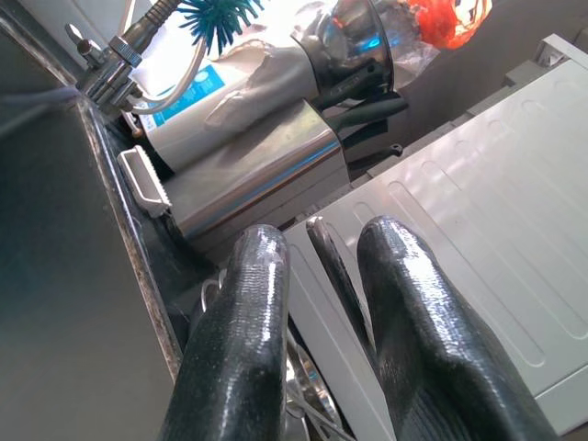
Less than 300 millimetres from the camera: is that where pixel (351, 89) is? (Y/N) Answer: N
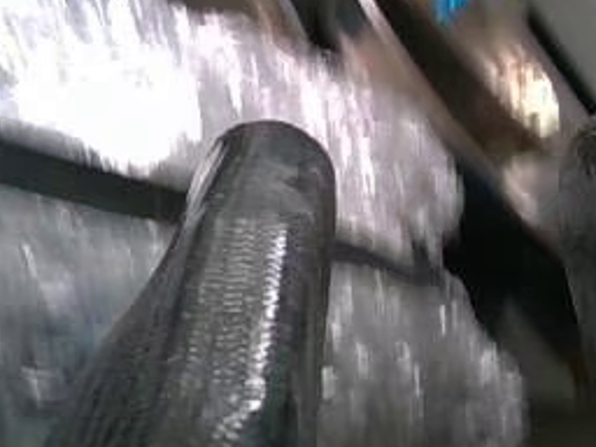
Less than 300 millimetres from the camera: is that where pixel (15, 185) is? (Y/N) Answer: Y
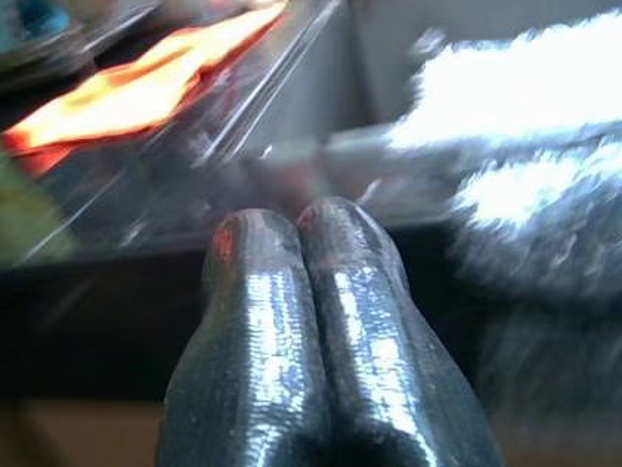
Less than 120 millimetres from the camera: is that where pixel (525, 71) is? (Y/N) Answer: N
